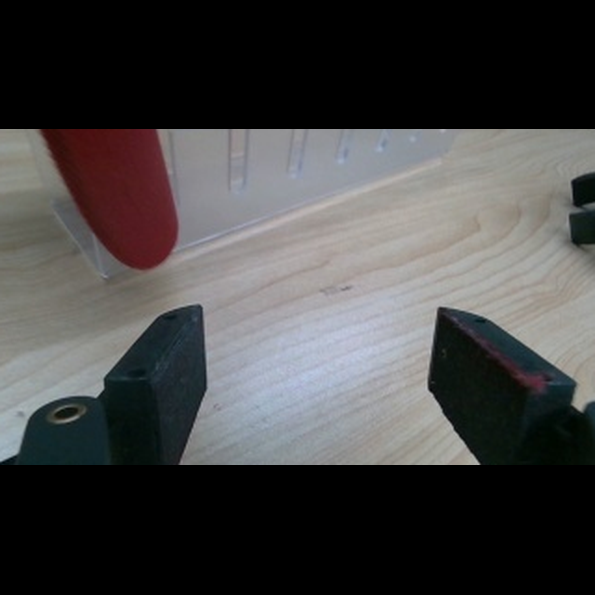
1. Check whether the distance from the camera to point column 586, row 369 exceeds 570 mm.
nope
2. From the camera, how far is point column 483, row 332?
90 mm
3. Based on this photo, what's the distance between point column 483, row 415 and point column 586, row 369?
224 mm
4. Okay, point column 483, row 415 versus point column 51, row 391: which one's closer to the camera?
point column 483, row 415
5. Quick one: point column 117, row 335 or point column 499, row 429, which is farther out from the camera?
point column 117, row 335
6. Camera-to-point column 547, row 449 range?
73 mm
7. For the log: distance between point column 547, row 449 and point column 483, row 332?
26 mm
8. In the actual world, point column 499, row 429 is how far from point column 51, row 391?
181 mm
